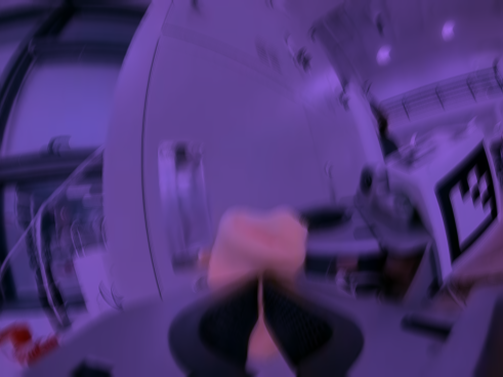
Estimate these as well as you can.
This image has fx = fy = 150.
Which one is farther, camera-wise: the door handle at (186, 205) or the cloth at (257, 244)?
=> Probably the door handle.
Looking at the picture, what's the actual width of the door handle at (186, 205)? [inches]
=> About 1.7 inches.
